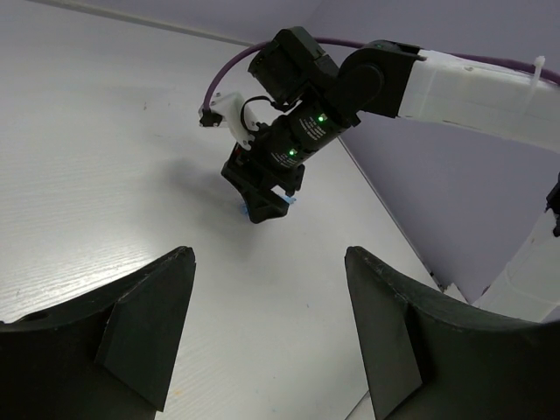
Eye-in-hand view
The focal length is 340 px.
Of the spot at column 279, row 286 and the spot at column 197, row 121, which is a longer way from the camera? The spot at column 197, row 121.
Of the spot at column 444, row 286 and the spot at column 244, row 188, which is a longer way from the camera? The spot at column 444, row 286.
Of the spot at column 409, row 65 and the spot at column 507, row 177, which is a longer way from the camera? The spot at column 507, row 177.
